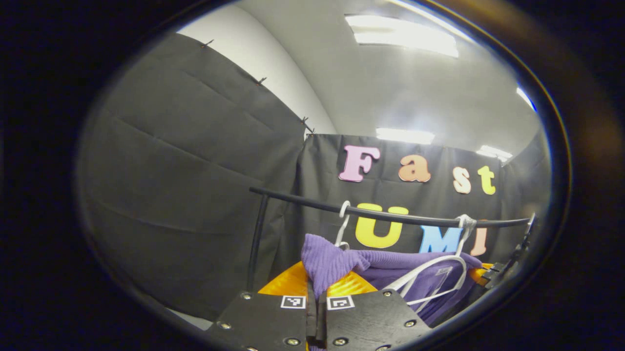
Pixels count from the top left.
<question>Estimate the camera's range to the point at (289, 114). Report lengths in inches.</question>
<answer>51</answer>
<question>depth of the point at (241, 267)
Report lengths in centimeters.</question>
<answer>70</answer>
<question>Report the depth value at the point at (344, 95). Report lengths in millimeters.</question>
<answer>2313</answer>
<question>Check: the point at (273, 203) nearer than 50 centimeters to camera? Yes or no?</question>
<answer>no</answer>
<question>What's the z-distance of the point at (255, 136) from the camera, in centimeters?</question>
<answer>94</answer>
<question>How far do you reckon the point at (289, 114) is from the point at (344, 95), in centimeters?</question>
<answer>160</answer>
